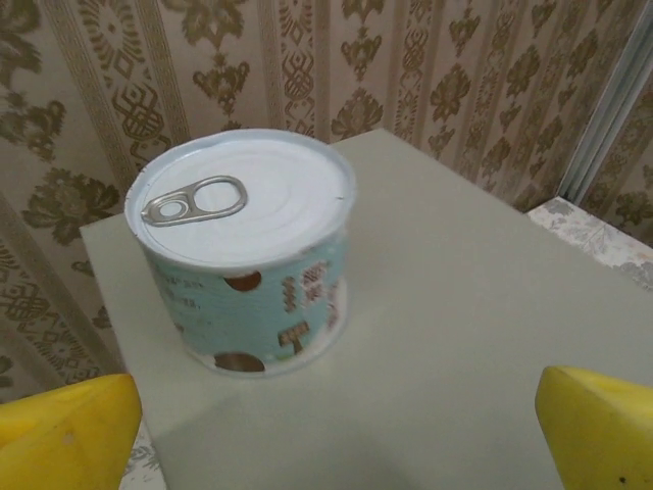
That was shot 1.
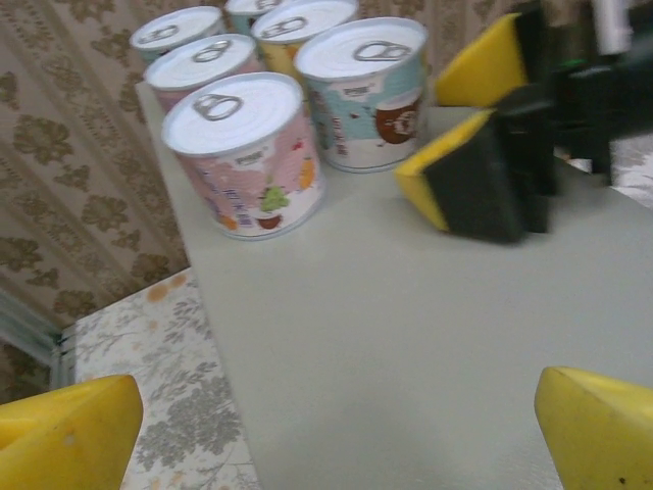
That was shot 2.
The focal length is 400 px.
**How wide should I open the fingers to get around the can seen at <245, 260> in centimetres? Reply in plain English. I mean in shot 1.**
To fit around the can seen at <245, 260>, the fingers should spread 6.8 centimetres.

